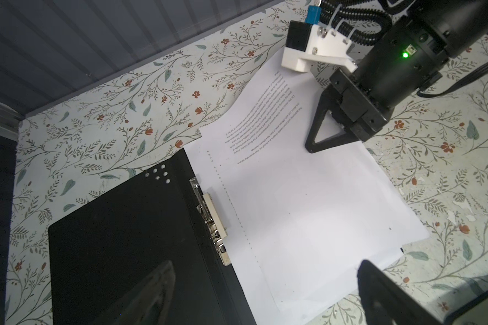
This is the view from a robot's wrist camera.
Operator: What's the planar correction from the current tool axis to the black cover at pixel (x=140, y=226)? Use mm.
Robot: left 202 millimetres, down 134 millimetres
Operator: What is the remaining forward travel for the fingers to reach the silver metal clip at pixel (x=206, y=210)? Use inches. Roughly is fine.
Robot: 7 inches
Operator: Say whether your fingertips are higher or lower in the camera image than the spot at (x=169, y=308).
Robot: higher
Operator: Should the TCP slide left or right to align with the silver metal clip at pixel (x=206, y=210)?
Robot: left
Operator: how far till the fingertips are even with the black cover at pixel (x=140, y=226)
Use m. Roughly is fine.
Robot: 0.17 metres
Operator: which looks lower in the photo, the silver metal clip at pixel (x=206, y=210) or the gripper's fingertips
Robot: the gripper's fingertips
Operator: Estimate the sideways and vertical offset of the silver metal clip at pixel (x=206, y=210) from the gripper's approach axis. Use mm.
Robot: left 87 millimetres, down 101 millimetres
